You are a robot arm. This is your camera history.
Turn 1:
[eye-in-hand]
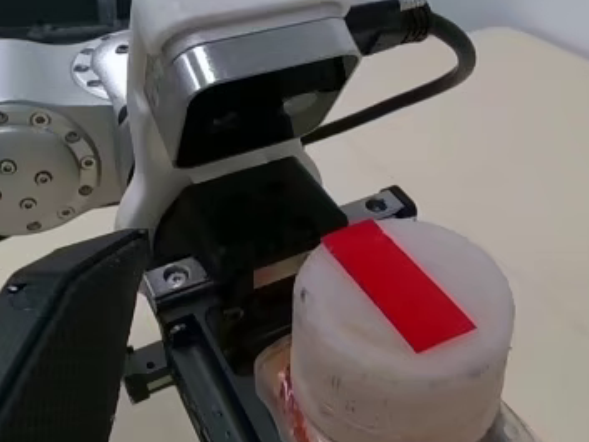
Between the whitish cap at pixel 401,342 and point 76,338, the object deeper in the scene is the whitish cap at pixel 401,342.
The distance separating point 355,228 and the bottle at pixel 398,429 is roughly 4 centimeters.
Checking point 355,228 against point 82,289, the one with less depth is point 82,289.
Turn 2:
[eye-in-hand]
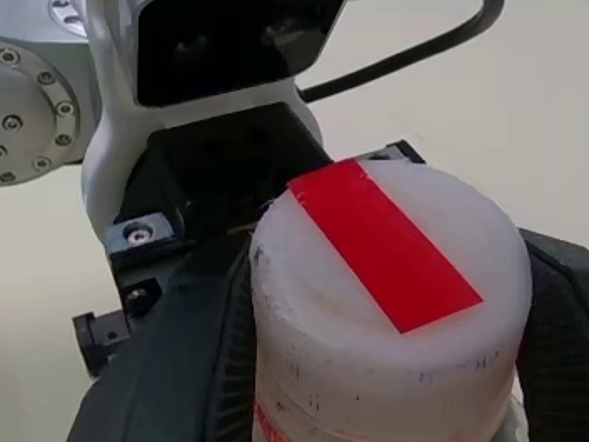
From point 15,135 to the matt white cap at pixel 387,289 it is 17 centimeters.
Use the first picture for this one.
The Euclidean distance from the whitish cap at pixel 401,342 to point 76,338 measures 5 centimeters.
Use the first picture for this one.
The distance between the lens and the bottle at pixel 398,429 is 11 centimeters.
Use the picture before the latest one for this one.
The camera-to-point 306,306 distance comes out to 12 centimeters.
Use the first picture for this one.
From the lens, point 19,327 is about 7 centimeters away.
